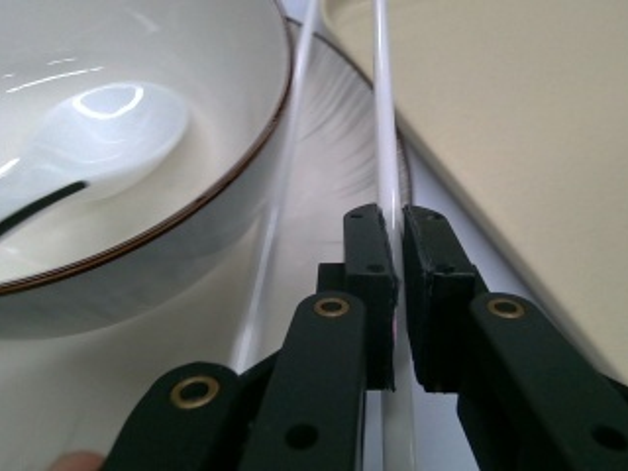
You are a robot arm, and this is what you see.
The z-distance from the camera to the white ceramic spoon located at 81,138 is 167 mm.
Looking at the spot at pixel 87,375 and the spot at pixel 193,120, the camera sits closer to the spot at pixel 87,375.
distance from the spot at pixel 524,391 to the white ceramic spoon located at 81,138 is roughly 172 mm
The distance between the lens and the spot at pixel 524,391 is 53 mm.
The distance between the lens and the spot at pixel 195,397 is 62 mm.
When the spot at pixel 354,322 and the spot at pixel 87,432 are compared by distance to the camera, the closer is the spot at pixel 354,322.
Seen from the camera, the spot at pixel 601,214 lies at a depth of 171 mm.
